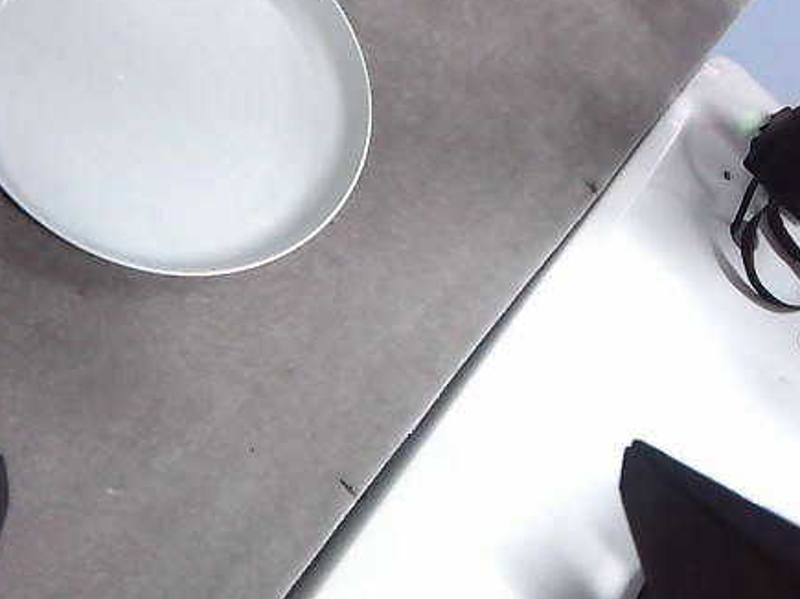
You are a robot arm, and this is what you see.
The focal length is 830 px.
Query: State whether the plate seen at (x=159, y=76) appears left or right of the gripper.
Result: My answer: left.
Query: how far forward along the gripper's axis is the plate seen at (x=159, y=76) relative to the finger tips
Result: Close to 0.284 metres.
